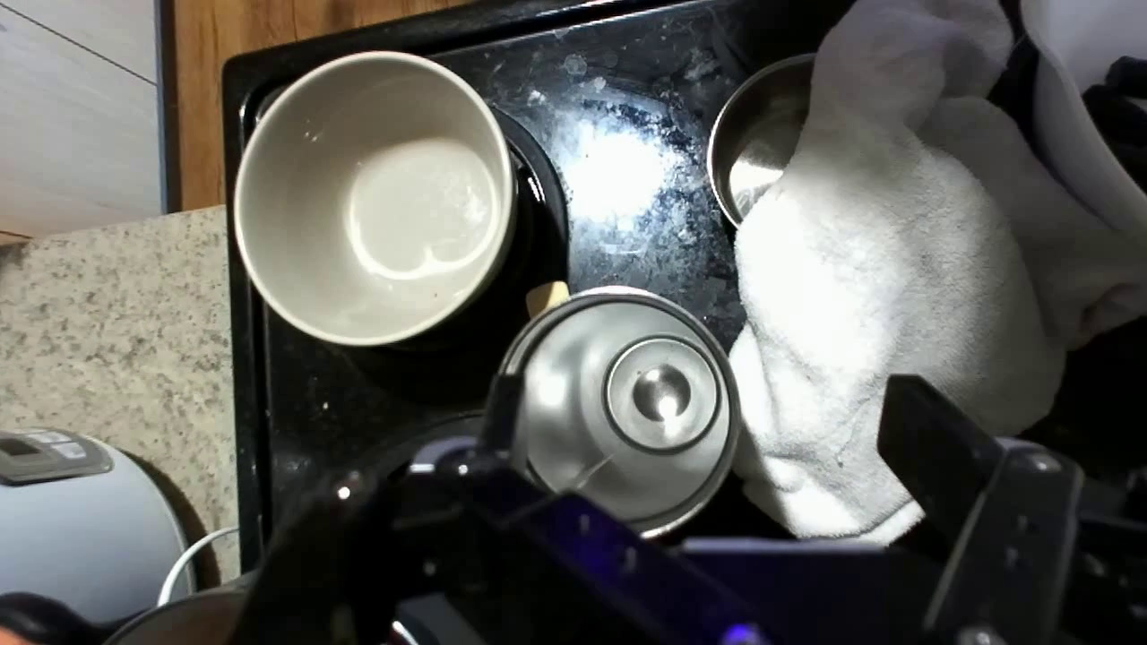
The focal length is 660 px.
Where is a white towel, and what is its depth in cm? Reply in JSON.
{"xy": [877, 296], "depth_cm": 31.0}
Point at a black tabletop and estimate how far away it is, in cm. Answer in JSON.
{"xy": [654, 76], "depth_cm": 40.5}
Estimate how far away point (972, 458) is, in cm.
12.5
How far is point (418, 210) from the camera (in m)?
0.405
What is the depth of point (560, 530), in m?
0.090
